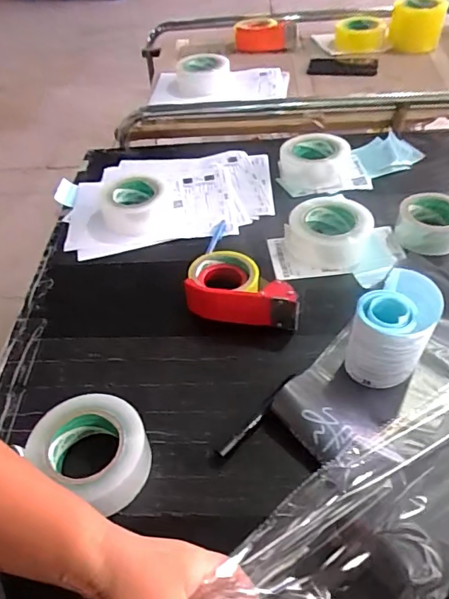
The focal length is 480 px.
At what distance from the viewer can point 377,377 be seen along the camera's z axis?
0.575m

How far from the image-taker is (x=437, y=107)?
1.045 meters

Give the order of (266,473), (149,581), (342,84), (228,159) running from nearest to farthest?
(149,581), (266,473), (228,159), (342,84)

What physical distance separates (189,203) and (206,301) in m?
0.304

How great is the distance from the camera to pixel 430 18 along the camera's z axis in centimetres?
122.0

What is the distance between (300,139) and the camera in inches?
38.25

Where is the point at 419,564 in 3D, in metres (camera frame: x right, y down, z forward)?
(0.156, 0.212, 0.380)

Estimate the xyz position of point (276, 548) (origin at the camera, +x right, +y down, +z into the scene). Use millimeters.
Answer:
(44, 211, 399)

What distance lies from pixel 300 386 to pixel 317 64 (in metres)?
1.024

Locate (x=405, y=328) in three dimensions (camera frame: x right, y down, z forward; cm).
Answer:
(19.3, 3.2, 52.0)

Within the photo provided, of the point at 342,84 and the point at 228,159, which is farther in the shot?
the point at 342,84

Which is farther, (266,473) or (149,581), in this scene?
(266,473)

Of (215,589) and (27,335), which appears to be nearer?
(215,589)

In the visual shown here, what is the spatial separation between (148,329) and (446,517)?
42.5 cm

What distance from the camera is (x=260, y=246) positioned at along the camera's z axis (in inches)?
31.90

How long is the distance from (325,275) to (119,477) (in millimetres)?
436

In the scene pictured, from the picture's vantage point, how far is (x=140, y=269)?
2.556 feet

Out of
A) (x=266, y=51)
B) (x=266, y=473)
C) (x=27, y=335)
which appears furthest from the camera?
(x=266, y=51)

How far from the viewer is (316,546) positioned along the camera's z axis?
1.309ft

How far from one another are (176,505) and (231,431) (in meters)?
0.104

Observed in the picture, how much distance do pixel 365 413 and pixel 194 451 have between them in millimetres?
205

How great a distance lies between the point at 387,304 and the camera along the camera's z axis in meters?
0.552

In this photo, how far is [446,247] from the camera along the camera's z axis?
75.3 centimetres
